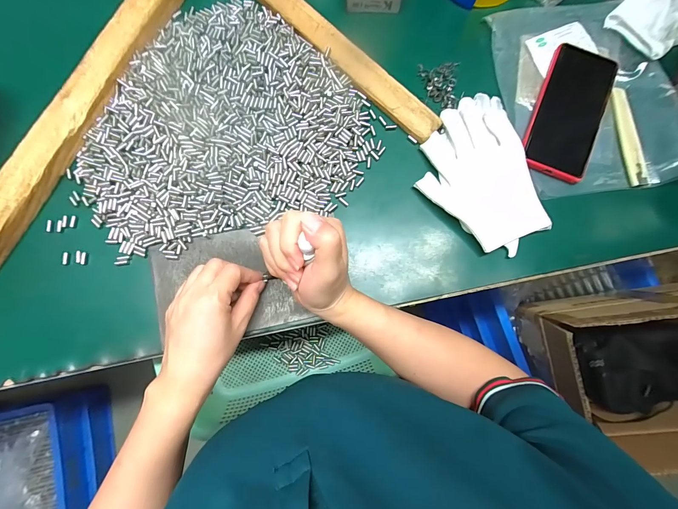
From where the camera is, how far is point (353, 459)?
7.67 inches

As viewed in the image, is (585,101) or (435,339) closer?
(435,339)

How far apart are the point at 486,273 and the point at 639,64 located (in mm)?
315

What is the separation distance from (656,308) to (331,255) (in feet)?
1.591

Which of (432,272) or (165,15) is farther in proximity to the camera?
(165,15)

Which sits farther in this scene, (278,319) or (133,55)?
(133,55)

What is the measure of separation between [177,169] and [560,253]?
44.2 centimetres

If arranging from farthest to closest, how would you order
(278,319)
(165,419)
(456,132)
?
1. (456,132)
2. (278,319)
3. (165,419)

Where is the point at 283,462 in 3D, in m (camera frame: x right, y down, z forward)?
(-0.037, 0.139, 0.207)

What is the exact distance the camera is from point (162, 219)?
337mm

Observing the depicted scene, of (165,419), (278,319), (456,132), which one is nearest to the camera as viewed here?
(165,419)

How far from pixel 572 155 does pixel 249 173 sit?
37.3 cm

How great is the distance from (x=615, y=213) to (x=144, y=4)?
0.613 meters

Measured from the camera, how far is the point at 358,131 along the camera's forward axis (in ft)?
1.202

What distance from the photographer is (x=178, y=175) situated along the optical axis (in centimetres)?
34.2

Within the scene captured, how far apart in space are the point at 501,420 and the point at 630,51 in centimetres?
45.3

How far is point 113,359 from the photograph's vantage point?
0.327 meters

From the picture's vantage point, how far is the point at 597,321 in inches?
15.78

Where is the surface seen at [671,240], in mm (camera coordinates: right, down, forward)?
(391, -17, 365)

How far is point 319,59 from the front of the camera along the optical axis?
14.56 inches

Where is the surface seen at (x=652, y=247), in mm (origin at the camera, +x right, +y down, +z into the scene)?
(362, -8, 359)

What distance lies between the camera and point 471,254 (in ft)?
1.129

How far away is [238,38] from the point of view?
368mm
